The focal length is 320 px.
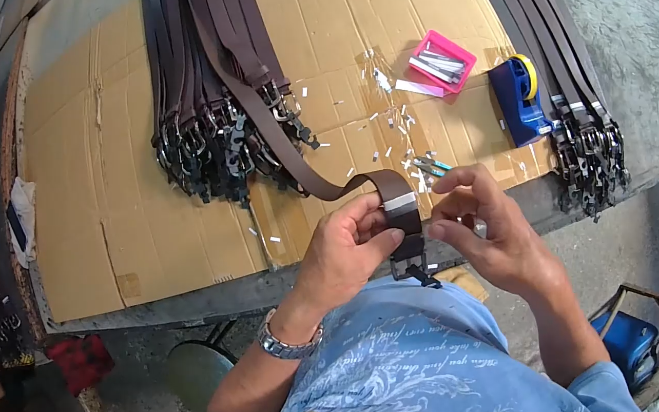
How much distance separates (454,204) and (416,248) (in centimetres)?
8.9

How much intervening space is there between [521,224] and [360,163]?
33.8 centimetres

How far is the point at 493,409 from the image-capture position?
19.4 centimetres

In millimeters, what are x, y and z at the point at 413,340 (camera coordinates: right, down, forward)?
(85, 143, 305)

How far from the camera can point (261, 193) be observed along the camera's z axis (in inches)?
21.88

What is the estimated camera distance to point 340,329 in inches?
14.54

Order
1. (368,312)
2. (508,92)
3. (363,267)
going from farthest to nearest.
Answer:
(508,92) → (368,312) → (363,267)

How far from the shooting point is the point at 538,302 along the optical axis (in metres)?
0.233

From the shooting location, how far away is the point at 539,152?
1.635ft

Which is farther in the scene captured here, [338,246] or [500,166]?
[500,166]

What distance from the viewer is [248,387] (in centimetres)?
29.2

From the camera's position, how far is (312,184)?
20.47 inches

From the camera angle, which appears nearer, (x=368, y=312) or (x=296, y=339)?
(x=296, y=339)

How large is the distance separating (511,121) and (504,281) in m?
0.383

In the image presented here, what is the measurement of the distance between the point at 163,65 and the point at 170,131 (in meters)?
0.182

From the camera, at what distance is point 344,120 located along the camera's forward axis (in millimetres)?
537

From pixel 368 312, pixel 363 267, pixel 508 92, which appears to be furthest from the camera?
pixel 508 92

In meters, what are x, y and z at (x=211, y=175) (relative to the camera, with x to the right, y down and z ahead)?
(-0.219, -0.053, 0.552)

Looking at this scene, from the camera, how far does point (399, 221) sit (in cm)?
31.8

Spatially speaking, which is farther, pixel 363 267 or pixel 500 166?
pixel 500 166

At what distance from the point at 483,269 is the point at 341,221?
134 millimetres

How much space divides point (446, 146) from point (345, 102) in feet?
0.639

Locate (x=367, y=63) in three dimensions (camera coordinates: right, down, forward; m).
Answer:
(0.065, -0.259, 0.531)
